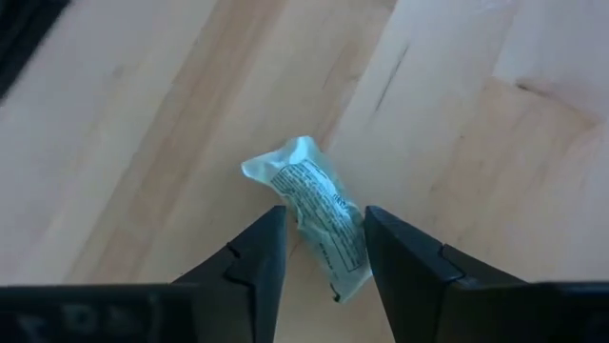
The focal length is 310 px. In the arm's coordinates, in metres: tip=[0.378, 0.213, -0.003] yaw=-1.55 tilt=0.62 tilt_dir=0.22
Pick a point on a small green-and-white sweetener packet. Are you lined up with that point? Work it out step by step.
Small green-and-white sweetener packet: at (292, 170)
Spot straight below the gripper: (332, 223)
Error right in the image ≈ -0.013 m
Error up in the image ≈ 0.017 m
Image right, in the arm's axes = (cos(yaw), sin(yaw)) = (cos(-1.55), sin(-1.55)) = (0.021, -1.000)
Image up, in the arm's axes = (-sin(yaw), cos(yaw)) = (1.000, 0.021)
Move = error right × image right + error up × image up = -0.013 × (0.021, -1.000) + 0.017 × (1.000, 0.021) = (0.017, 0.013) m
Target = tip + move = (0.378, 0.213) + (0.017, 0.013) = (0.395, 0.226) m
Length of the move = √(0.017² + 0.013²) = 0.021 m
Lined up (within 0.02 m)? 0.021 ≥ 0.02, so no
